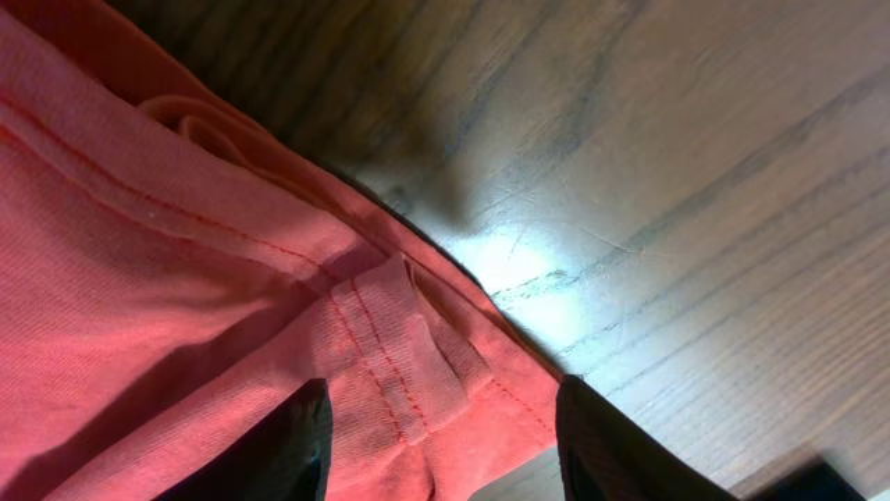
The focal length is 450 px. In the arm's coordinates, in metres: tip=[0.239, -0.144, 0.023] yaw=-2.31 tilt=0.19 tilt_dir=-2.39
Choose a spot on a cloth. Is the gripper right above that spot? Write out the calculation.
Cloth: pixel (214, 280)
Spot straight below the gripper: (423, 346)
Gap right in the picture ≈ -0.049 m
Gap up in the picture ≈ 0.021 m
Picture right, in the arm's axes = (cos(yaw), sin(yaw)) = (cos(-2.31), sin(-2.31)) = (-0.674, -0.739)
Picture up, in the arm's axes = (-sin(yaw), cos(yaw)) = (0.739, -0.674)
Move = gap right × picture right + gap up × picture up = -0.049 × (-0.674, -0.739) + 0.021 × (0.739, -0.674) = (0.049, 0.022) m
New position = tip + move = (0.239, -0.144) + (0.049, 0.022) = (0.288, -0.122) m
Distance to move = √(0.049² + 0.022²) = 0.054 m
Lined up (within 0.02 m)? 0.054 ≥ 0.02, so no
